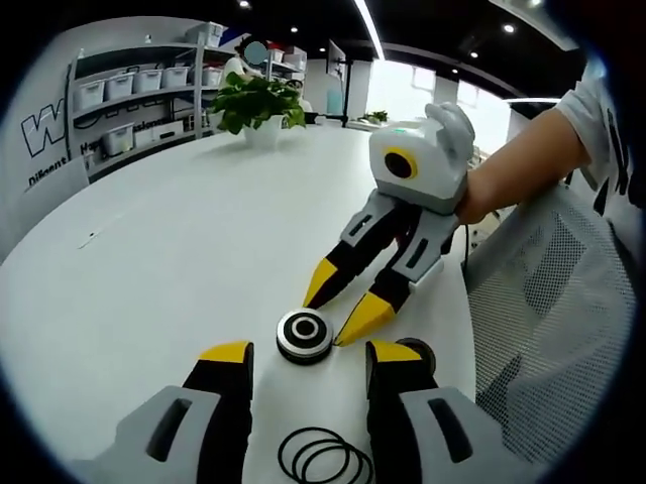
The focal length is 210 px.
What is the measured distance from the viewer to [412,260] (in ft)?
0.479

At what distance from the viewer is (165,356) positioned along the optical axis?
0.124 metres

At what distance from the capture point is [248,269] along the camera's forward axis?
0.217 metres

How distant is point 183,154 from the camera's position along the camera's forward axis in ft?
2.180

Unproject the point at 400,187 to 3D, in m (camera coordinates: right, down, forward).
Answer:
(0.065, -0.047, 0.158)

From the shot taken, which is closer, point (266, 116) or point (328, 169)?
point (328, 169)

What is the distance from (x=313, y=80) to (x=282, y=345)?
5691mm

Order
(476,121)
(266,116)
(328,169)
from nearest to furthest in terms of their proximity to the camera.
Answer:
(328,169)
(266,116)
(476,121)

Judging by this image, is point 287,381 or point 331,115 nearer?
point 287,381

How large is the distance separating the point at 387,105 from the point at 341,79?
10.414 ft

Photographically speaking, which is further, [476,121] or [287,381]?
[476,121]

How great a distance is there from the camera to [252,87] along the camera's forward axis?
56.6cm

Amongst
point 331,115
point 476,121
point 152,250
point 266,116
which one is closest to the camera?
point 152,250

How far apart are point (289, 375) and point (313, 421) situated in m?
0.040

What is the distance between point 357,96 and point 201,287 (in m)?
5.414

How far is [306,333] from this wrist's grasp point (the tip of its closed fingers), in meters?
0.031

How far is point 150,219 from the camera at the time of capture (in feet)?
0.927

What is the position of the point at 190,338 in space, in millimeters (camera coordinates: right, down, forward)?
(-107, 77, 144)

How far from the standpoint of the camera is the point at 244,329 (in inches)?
6.35

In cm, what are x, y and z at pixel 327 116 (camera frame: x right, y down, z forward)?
(7.9, -116.5, 167.6)

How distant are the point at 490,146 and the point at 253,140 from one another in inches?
212.67

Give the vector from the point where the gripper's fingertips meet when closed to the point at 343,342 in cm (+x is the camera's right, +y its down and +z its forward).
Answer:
(1.5, 1.4, 3.4)

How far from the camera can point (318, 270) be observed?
0.603ft

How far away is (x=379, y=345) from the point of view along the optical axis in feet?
0.336

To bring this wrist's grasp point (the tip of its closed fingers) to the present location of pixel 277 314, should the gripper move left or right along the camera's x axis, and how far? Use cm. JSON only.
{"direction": "left", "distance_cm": 4.0}

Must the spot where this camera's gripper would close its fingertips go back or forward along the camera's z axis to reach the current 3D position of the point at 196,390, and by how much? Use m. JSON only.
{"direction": "back", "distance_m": 0.062}

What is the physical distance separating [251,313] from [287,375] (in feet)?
0.213
